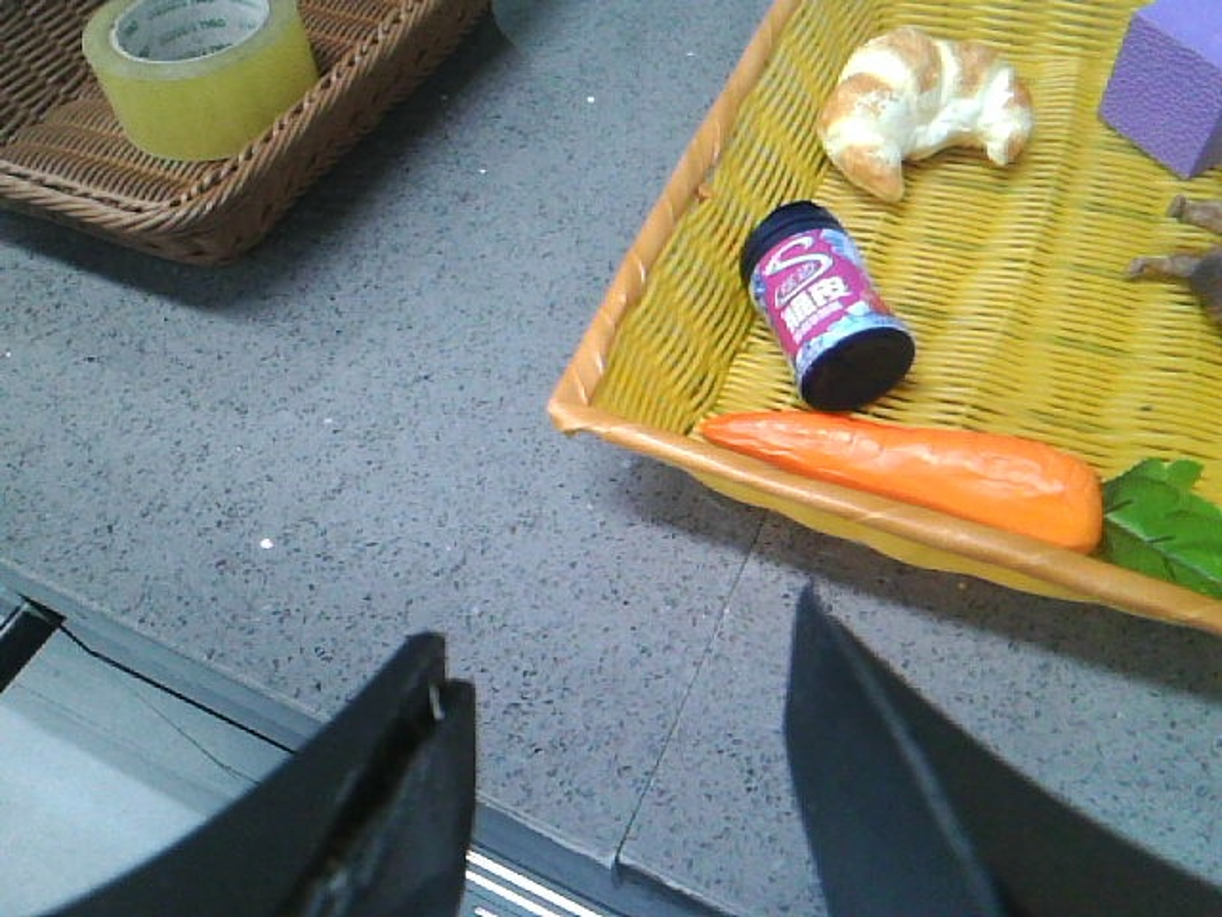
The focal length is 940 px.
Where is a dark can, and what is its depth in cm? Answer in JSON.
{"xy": [846, 344], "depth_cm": 35.2}
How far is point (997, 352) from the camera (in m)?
0.404
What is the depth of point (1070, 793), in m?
0.301
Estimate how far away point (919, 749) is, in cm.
8.1
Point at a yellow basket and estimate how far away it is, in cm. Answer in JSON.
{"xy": [1003, 262], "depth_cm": 43.8}
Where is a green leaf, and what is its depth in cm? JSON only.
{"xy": [1159, 526], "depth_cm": 30.8}
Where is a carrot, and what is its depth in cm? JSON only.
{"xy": [1020, 486], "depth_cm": 31.8}
